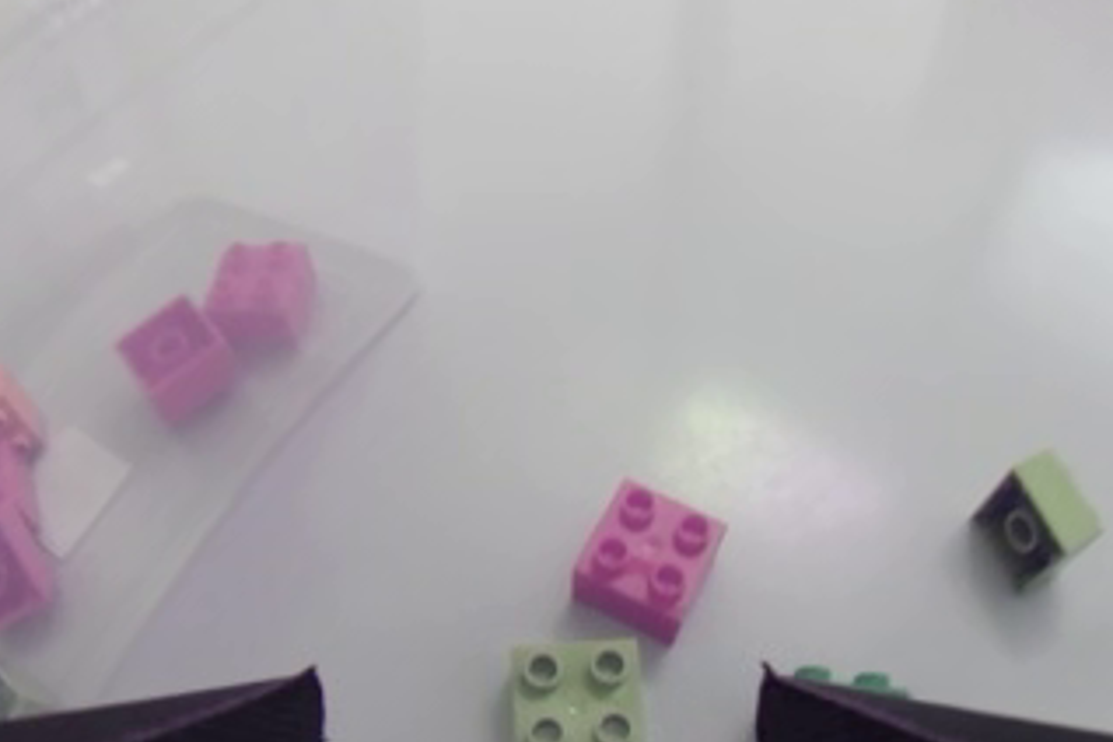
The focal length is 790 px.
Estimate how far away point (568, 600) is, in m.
0.220
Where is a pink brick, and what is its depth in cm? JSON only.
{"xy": [645, 561], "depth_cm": 20.5}
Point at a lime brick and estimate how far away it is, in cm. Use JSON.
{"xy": [579, 705], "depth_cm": 18.7}
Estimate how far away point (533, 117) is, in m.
0.334
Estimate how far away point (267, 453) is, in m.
0.246
